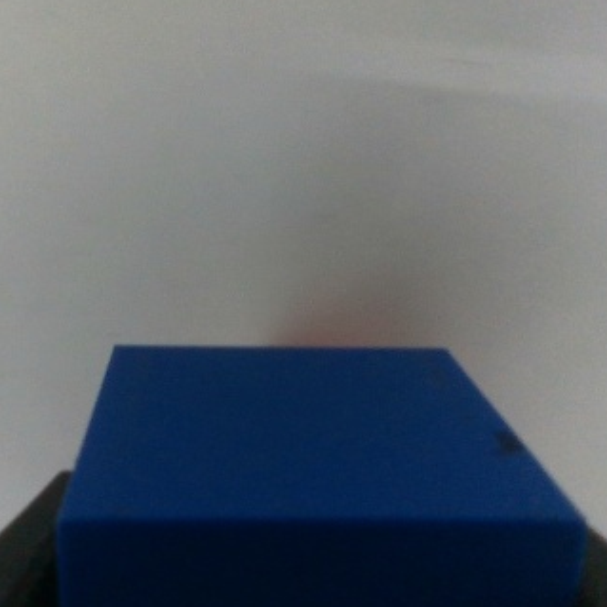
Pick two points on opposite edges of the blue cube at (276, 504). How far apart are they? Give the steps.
Physical span ≈ 6.1 cm
Endpoints: (65, 504), (569, 504)
Span in pixels = 569 − 65 = 504 px
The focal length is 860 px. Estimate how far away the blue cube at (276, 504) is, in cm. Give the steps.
Distance from the camera = focal length × physical span ÷ span in pixels = 860 × 6.1 ÷ 504 = 10.4 cm
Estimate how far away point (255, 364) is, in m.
0.169
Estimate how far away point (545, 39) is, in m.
0.294
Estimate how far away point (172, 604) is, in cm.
10.5
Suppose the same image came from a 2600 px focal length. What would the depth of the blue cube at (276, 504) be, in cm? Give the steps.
Distance from the camera = focal length × physical span ÷ span in pixels = 2600 × 6.1 ÷ 504 = 31.5 cm
